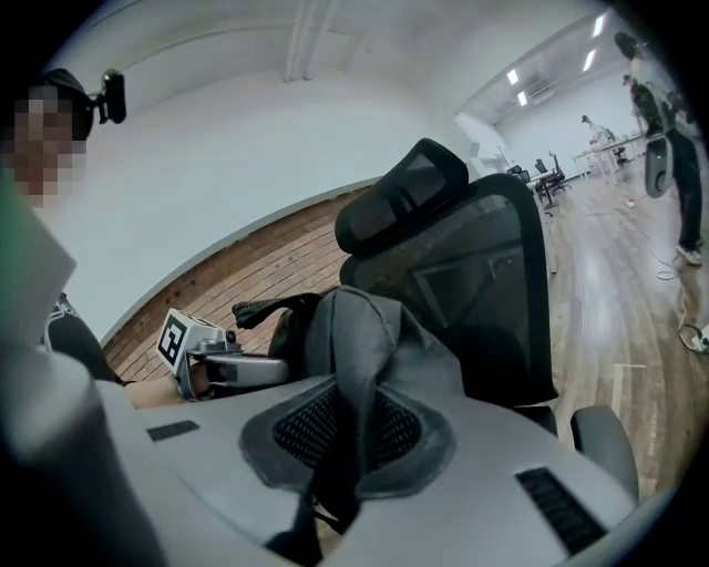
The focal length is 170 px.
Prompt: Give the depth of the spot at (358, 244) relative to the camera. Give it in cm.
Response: 44.7

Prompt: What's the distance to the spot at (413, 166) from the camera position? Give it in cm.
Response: 30.8

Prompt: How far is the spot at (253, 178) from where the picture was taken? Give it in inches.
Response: 27.6

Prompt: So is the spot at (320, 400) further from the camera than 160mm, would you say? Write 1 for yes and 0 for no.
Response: 0

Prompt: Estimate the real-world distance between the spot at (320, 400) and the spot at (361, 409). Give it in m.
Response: 0.027

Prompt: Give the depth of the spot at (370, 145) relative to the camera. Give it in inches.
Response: 39.5

